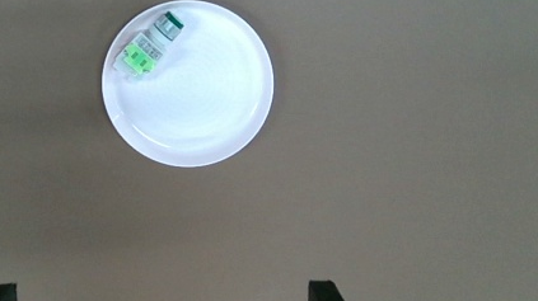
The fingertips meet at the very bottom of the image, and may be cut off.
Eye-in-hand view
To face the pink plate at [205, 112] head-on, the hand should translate 1 inch to the right and 1 inch up.
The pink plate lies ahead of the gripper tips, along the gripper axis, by 16 inches.
